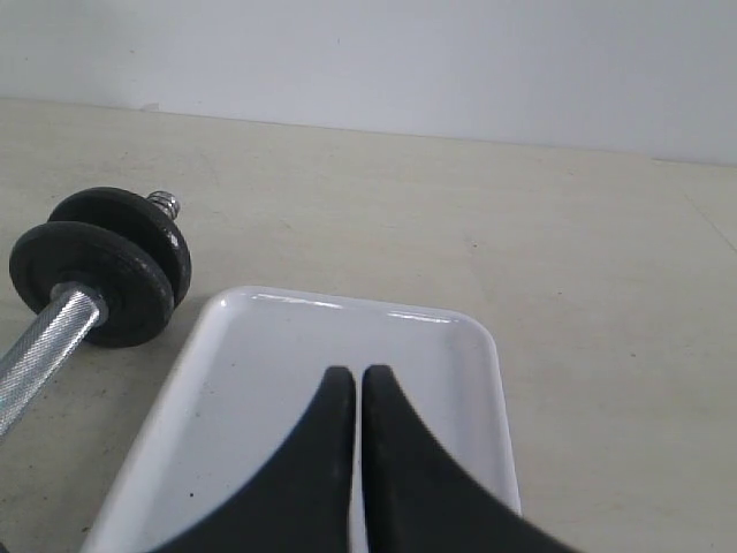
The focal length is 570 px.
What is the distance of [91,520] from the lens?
0.27 m

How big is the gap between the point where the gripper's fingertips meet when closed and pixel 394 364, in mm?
250

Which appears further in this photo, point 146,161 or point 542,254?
point 146,161

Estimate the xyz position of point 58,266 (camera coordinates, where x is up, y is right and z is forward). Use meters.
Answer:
(-0.009, -0.170, 0.316)

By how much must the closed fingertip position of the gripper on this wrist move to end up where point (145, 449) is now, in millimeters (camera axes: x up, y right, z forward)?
(-71, -113, 175)

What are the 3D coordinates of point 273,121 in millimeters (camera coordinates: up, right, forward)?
(153, -109, 670)

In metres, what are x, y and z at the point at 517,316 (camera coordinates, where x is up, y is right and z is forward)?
(-0.048, 0.112, 0.420)

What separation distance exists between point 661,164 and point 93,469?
0.66 m

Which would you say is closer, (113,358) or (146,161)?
(113,358)

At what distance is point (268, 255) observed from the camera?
454mm

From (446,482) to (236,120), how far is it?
2.110 ft

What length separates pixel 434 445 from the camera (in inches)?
3.34

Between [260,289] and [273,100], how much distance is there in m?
0.32

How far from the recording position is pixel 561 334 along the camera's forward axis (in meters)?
0.41

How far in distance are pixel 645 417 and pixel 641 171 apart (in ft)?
1.27

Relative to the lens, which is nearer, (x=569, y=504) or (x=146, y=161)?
(x=569, y=504)

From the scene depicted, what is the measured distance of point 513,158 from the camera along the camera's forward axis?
651 millimetres

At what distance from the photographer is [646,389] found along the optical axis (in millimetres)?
370

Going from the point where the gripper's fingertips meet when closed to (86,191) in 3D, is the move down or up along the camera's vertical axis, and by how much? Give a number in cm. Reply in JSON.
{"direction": "up", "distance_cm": 6.7}

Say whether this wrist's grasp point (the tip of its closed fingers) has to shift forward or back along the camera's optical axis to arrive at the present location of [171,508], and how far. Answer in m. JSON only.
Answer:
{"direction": "forward", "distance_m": 0.156}

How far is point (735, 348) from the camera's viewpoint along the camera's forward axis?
413mm

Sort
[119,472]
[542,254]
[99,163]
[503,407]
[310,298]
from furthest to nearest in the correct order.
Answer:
[99,163], [542,254], [310,298], [503,407], [119,472]

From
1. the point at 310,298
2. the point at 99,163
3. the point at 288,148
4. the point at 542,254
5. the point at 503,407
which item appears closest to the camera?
the point at 503,407

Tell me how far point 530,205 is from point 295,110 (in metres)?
0.29

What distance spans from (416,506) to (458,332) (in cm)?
32.8

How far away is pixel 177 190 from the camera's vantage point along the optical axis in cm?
52.4

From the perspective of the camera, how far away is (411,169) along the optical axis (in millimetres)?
605
